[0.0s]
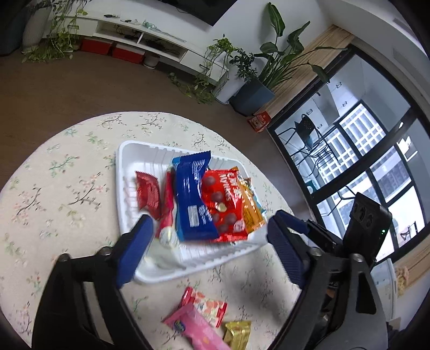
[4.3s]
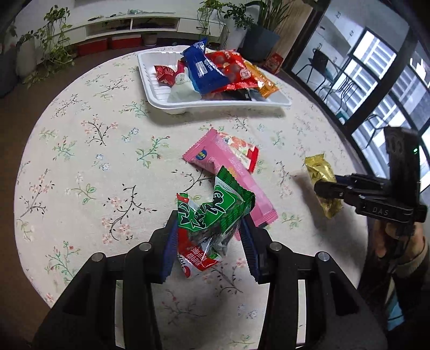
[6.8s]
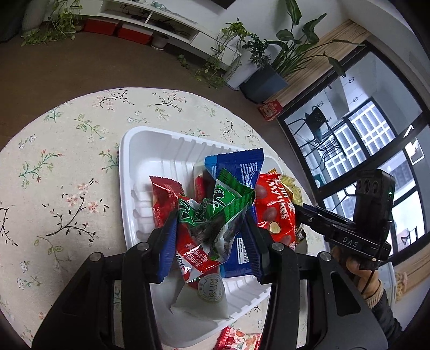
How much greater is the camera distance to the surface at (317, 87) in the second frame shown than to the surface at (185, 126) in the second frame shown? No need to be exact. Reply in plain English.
Depth difference is 2163 millimetres.
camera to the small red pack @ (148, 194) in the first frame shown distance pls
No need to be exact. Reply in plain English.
About 227 millimetres.
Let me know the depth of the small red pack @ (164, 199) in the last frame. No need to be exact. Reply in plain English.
I'd say 146 millimetres.
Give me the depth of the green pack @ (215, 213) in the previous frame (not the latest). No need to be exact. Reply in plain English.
Somewhere near 114 millimetres.
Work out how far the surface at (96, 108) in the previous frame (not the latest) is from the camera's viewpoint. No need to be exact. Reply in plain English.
It's roughly 199 millimetres from the lens.
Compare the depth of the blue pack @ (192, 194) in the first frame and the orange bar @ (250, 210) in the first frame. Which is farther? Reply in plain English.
The more distant is the orange bar.
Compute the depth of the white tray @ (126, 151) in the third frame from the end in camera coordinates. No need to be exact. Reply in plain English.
Estimated at 239 millimetres.
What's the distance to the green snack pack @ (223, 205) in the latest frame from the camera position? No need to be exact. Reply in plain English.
Roughly 113 millimetres.
